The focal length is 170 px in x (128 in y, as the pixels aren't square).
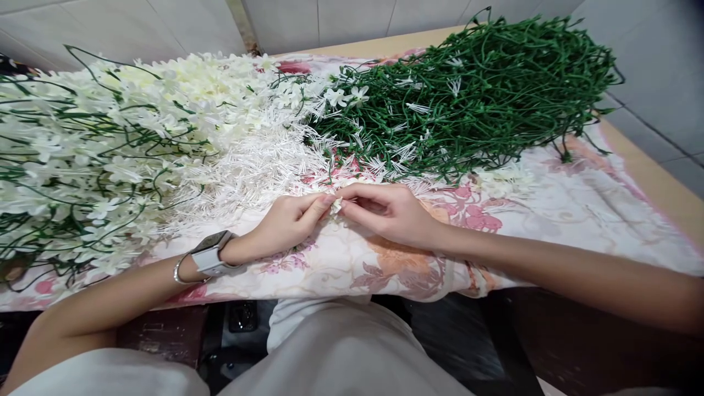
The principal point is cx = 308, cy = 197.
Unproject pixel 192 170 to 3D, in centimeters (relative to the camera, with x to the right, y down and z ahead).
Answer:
(-13.3, -4.1, 19.8)

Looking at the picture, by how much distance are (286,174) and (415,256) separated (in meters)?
0.200

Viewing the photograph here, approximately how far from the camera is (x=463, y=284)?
7.18 inches

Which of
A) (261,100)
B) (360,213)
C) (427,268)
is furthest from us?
(261,100)

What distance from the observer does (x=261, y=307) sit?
1.701ft

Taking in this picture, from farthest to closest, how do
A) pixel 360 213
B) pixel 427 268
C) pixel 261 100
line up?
1. pixel 261 100
2. pixel 427 268
3. pixel 360 213

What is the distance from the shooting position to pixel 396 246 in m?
0.199

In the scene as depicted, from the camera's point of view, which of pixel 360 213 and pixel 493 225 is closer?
pixel 360 213

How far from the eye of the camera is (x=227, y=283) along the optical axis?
20.4cm

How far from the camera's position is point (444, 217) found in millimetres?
204

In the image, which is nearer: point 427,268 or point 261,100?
point 427,268

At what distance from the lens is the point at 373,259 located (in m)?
0.196

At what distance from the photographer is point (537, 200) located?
20.6 centimetres

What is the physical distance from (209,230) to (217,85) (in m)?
0.317

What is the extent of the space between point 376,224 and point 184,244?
0.801 feet

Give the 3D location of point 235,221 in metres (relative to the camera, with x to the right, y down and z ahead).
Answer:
(-0.098, 0.042, 0.233)

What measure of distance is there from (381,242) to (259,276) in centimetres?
15.3

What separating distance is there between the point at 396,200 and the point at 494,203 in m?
0.161

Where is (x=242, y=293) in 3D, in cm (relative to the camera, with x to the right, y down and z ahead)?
(-7.5, 14.5, 19.8)

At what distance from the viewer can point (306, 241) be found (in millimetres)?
213

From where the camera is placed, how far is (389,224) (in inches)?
5.94

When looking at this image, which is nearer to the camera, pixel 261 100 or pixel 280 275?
pixel 280 275

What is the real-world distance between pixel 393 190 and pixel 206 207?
0.227m
